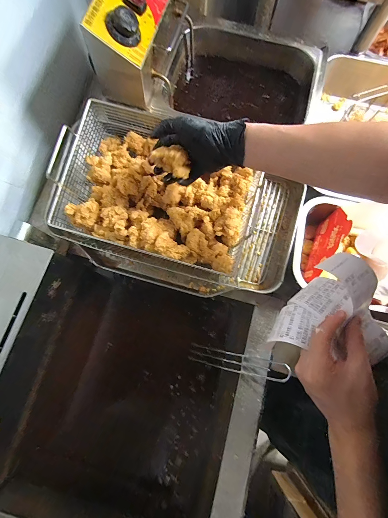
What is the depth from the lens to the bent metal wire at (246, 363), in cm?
53.4
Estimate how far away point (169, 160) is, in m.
0.388
